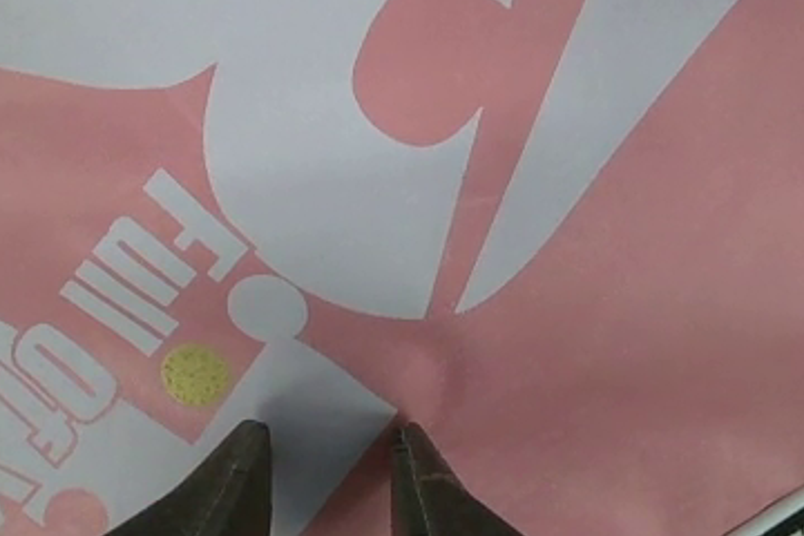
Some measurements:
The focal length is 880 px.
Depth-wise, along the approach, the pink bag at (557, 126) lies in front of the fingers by 33 mm.
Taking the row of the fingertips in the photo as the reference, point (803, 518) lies below it.
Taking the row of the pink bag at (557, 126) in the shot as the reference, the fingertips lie below it.
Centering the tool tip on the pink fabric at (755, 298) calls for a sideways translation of 71 mm to the right.
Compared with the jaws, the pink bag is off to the right.
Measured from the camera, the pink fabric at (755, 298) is 144 mm away.
